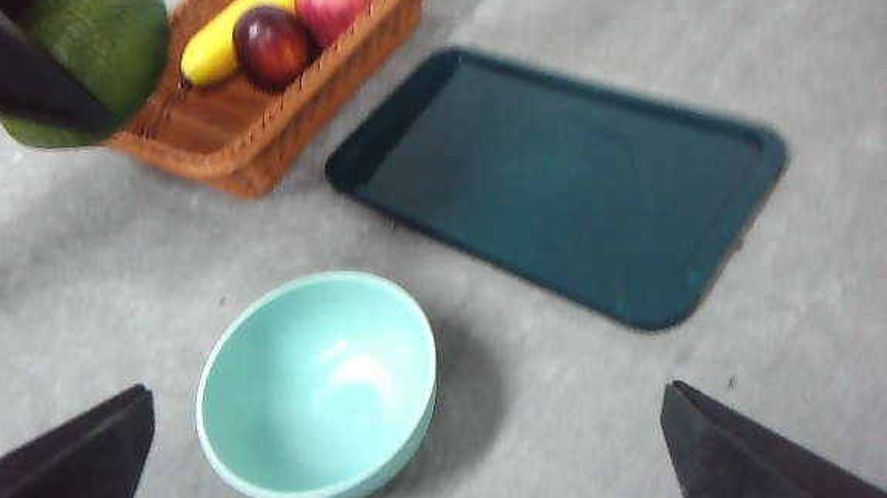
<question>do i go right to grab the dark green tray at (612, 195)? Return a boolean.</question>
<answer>True</answer>
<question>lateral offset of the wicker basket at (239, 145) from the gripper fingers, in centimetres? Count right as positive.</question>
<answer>-10.8</answer>
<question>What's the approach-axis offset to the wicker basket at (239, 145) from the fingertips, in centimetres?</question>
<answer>33.3</answer>
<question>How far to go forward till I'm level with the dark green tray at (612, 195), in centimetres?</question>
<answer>30.0</answer>
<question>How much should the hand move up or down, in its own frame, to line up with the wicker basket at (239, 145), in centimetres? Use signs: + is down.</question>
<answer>3.3</answer>
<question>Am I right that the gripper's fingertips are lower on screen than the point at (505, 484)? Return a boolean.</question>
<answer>False</answer>
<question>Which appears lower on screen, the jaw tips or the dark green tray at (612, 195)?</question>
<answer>The jaw tips</answer>
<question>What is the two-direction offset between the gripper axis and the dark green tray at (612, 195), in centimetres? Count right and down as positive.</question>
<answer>12.5, 5.6</answer>
